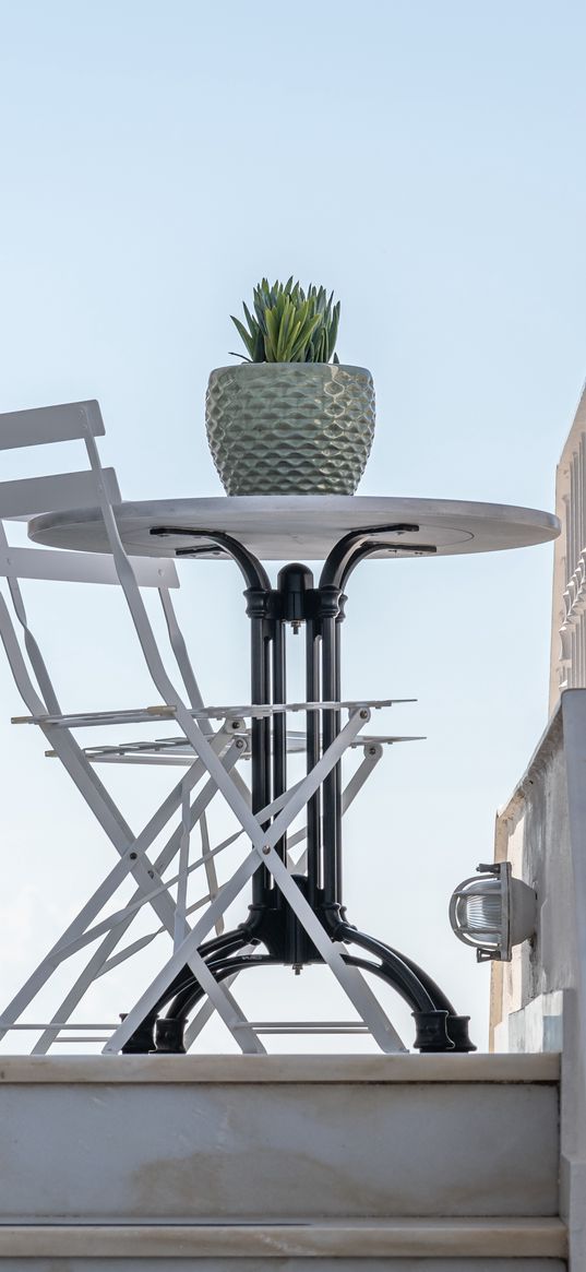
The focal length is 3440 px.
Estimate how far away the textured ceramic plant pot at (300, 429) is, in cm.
669.9
